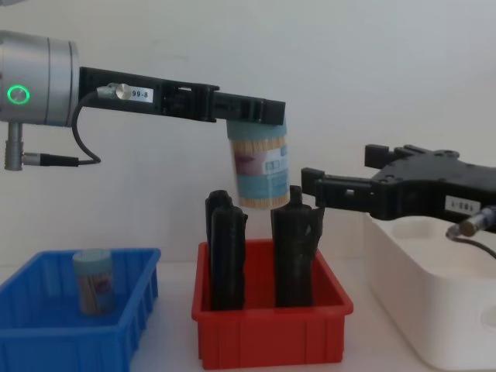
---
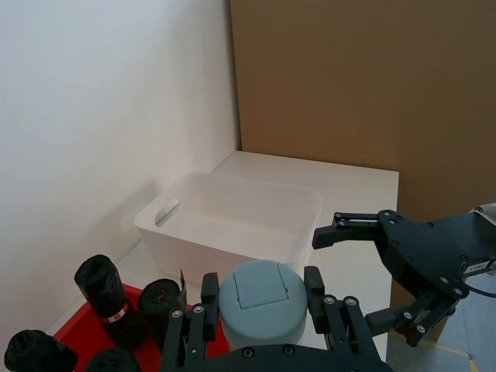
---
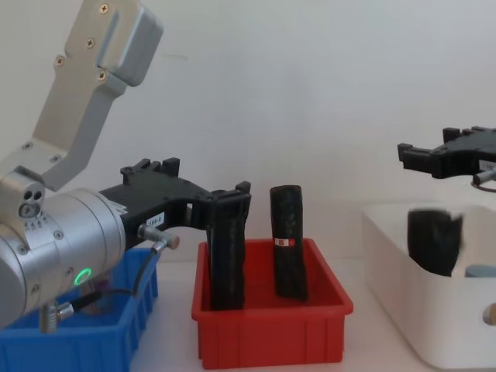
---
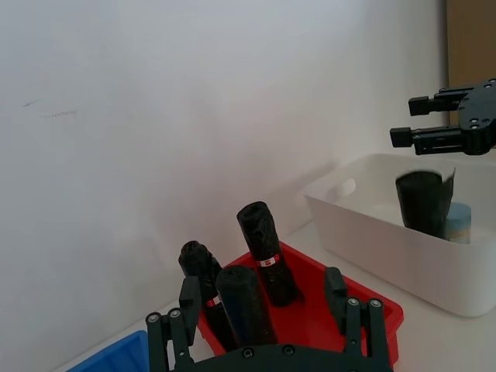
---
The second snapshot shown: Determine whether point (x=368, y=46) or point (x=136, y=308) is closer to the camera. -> Point (x=136, y=308).
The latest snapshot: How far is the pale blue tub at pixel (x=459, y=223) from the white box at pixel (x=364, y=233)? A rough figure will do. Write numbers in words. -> Five inches.
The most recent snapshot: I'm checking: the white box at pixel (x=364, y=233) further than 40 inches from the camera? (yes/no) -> No.
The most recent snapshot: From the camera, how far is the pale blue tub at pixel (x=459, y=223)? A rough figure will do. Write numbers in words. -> Fifteen inches.
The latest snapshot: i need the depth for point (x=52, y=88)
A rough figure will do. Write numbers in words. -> Sixteen inches.
